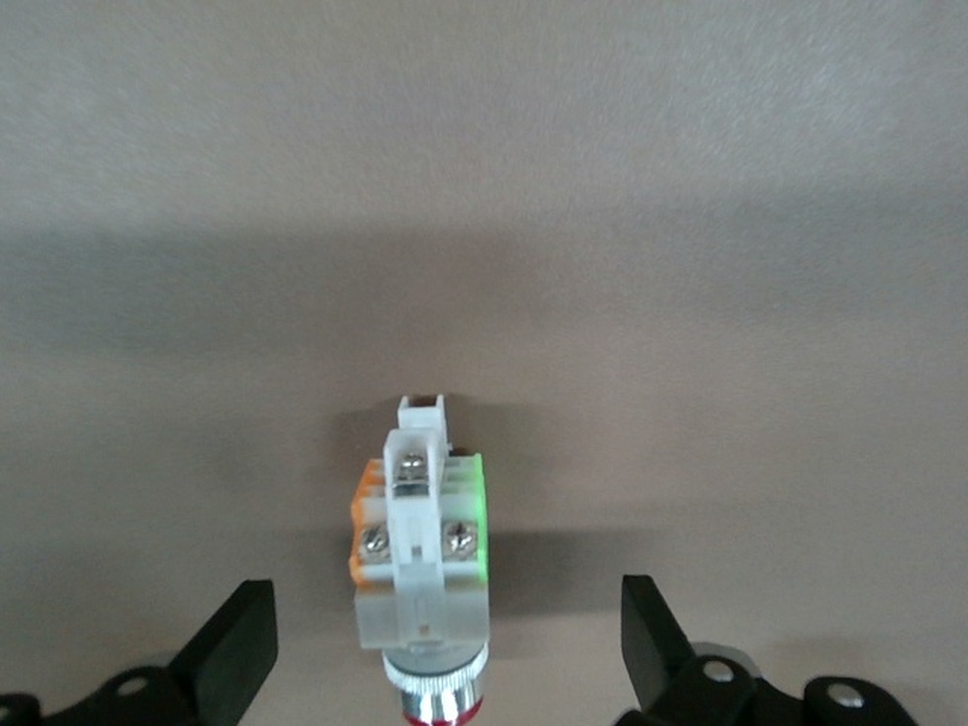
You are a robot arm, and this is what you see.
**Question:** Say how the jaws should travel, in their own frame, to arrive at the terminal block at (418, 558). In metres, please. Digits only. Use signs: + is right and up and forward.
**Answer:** (-0.005, 0.025, -0.037)

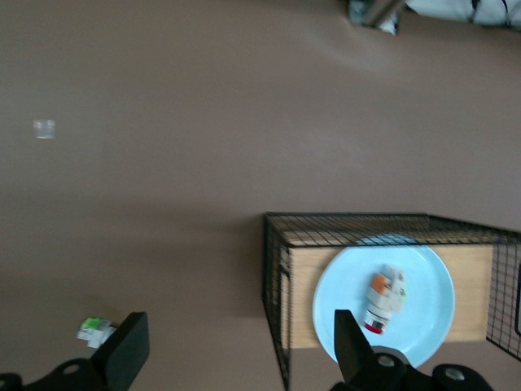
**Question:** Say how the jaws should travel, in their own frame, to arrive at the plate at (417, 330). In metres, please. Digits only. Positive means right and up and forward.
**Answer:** (0.216, -0.135, 0.244)

